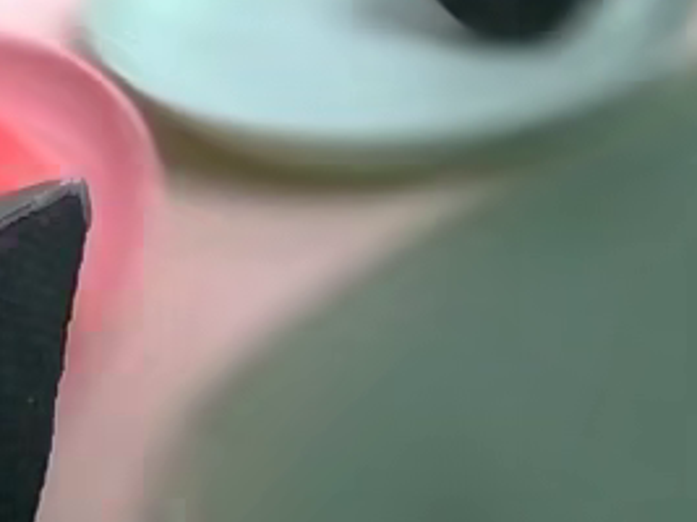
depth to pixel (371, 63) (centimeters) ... 29.4
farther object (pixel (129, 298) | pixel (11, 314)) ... pixel (129, 298)
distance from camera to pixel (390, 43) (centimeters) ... 30.2
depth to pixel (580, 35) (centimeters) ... 29.1
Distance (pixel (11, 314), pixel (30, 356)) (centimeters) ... 0.5
